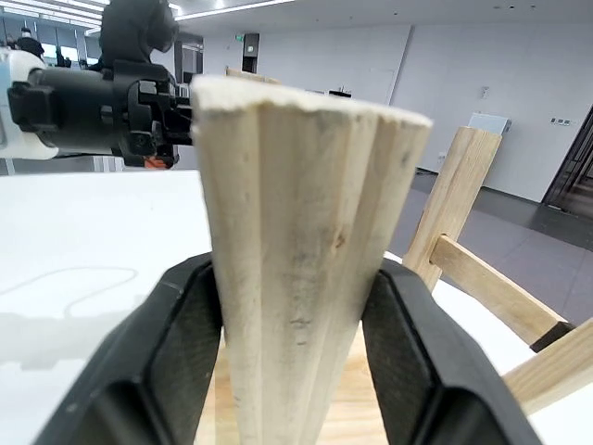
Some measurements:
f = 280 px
> Find which of the spot at column 346, row 352 and the spot at column 318, row 290 lies farther from the camera.
[A] the spot at column 346, row 352 [B] the spot at column 318, row 290
[A]
> Tell me the distance from the viewpoint to the spot at column 12, row 113.
[A] 0.810 m [B] 0.376 m [C] 0.175 m [D] 0.081 m
[C]
> Please tell me the depth of the spot at column 436, row 227 as seen from the camera.
[A] 0.332 m [B] 0.140 m [C] 0.511 m [D] 0.216 m
[D]
> How far away from the viewer does the spot at column 165, row 136 sit?
[A] 0.203 m [B] 0.437 m [C] 0.094 m [D] 0.942 m
[A]
> What's the distance to the spot at column 220, row 250 from the camera position?
[A] 0.323 m [B] 0.147 m [C] 0.067 m
[C]
> Distance from the spot at column 12, row 113 to the spot at column 318, row 290?
[A] 0.121 m [B] 0.033 m [C] 0.063 m [D] 0.231 m
[D]
> camera to the spot at column 372, row 164 distance pls
[A] 0.064 m [B] 0.096 m [C] 0.043 m
[A]
